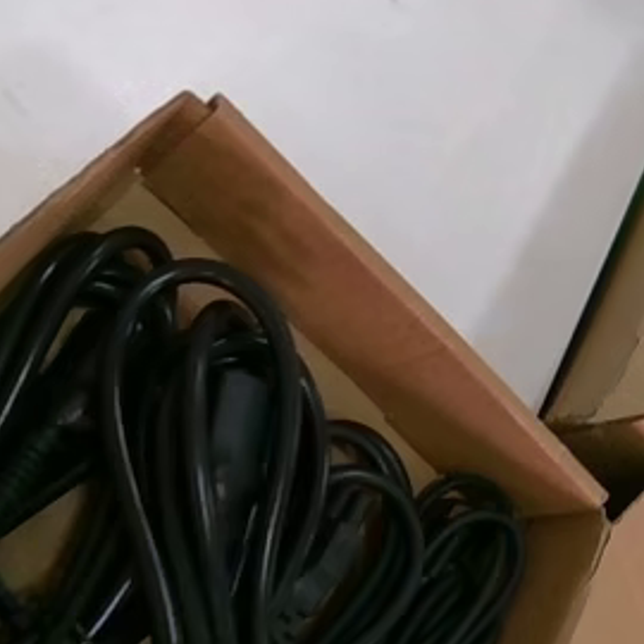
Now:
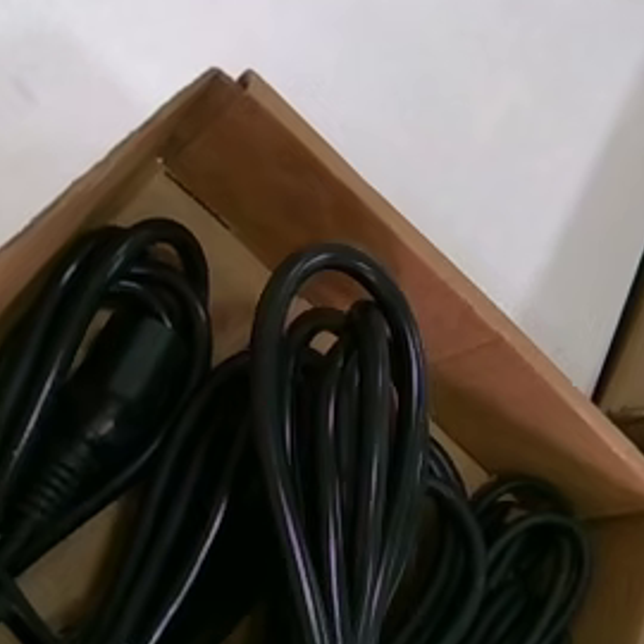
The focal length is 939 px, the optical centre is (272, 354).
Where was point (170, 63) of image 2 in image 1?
[154, 82]
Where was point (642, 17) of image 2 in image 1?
[613, 45]
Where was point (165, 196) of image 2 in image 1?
[142, 204]
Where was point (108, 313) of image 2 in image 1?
[82, 311]
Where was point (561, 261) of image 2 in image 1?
[520, 275]
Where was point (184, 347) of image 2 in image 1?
[152, 344]
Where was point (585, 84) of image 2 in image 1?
[552, 108]
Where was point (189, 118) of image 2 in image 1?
[163, 135]
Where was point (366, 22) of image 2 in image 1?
[341, 45]
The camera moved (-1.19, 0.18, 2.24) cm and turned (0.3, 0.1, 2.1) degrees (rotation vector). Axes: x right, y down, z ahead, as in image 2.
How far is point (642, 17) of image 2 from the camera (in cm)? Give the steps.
Same point in image 1: (613, 45)
Lens distortion: small
Corrected for the turn = (613, 45) rotated by (-0.3, -0.1, -2.1) degrees = (599, 38)
Disparity in x = 599 - 642 = -43 px
Pixels from centre = 599 - 272 = 327 px
Depth = (focal length · move right - pixels from centre · move ahead) / disparity = (939 · (-1.19) - 327 · 2.24) / (-43) = (-1117.41 - 732.48) / (-43) = -1849.89 / (-43) = 43.0 cm
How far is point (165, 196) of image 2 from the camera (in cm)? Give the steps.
Same point in image 1: (142, 204)
Lens distortion: small
Corrected for the turn = (142, 204) rotated by (-0.3, -0.1, -2.1) degrees = (135, 214)
Disparity in x = 135 - 165 = -30 px
Pixels from centre = 135 - 272 = -137 px
Depth = (focal length · move right - pixels from centre · move ahead) / disparity = (939 · (-1.19) - (-137) · 2.24) / (-30) = (-1117.41 - (-306.88)) / (-30) = -810.53 / (-30) = 27.0 cm
